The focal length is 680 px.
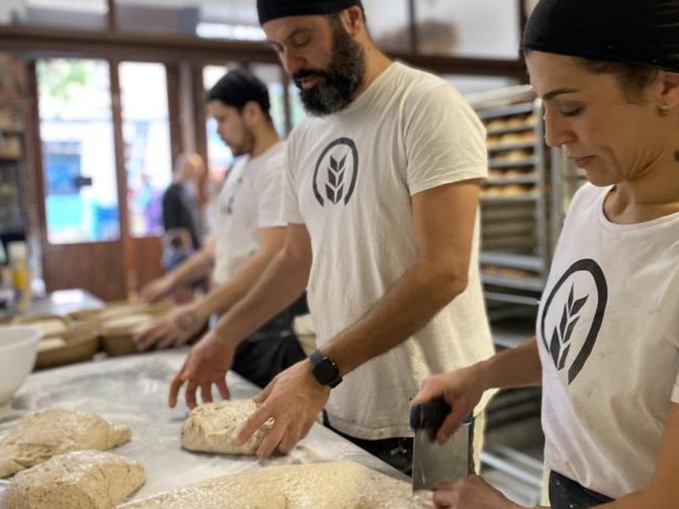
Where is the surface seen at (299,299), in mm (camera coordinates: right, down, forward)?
(-100, 113, 1703)

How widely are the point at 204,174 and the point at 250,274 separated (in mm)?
3734

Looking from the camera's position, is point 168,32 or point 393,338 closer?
point 393,338

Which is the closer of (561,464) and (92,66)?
(561,464)

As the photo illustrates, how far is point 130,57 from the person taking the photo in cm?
335

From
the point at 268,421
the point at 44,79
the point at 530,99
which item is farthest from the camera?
the point at 44,79

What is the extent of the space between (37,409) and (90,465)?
0.57m

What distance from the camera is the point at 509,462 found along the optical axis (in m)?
3.46

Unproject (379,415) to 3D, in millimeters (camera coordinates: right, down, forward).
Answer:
(73, 297, 1247)

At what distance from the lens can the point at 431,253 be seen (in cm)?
114

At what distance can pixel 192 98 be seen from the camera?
5.28m

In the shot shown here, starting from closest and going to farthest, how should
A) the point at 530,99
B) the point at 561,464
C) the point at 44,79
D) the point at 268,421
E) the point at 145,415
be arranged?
the point at 561,464, the point at 268,421, the point at 145,415, the point at 530,99, the point at 44,79

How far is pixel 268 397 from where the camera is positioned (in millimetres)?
1071

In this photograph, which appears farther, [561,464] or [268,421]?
[268,421]

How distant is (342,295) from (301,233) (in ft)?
0.92

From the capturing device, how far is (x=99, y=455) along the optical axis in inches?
42.2

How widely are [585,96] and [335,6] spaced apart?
72cm

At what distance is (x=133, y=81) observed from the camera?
546cm

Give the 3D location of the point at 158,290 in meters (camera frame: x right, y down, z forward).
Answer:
(-0.67, 0.13, 2.55)

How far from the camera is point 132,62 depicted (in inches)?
136

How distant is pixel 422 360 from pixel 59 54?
2.70 m

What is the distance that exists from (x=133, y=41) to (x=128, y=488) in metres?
2.73

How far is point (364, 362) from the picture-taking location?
113cm
